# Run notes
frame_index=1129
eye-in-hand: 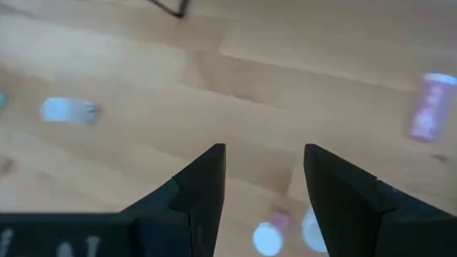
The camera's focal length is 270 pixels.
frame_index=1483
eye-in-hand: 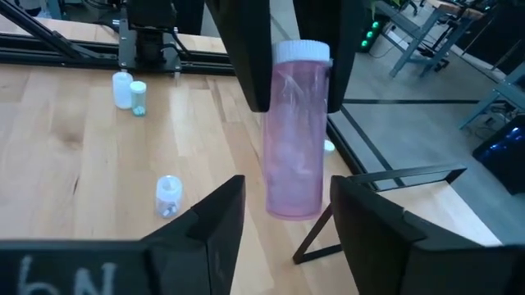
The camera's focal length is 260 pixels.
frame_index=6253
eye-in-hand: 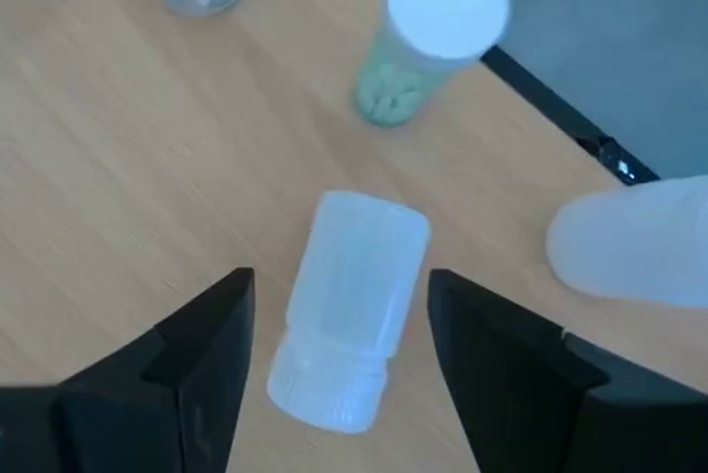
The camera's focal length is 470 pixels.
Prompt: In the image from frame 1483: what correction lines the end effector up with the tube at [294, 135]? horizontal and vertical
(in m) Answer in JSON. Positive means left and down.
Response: {"left_m": 0.000, "down_m": -0.026}

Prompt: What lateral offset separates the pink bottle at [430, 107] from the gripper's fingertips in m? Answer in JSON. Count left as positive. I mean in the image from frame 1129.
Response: {"left_m": -0.169}

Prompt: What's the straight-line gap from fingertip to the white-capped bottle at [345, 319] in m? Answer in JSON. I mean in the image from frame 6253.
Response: {"answer_m": 0.019}

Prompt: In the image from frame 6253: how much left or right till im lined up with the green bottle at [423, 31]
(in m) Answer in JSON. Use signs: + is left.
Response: {"left_m": -0.017}

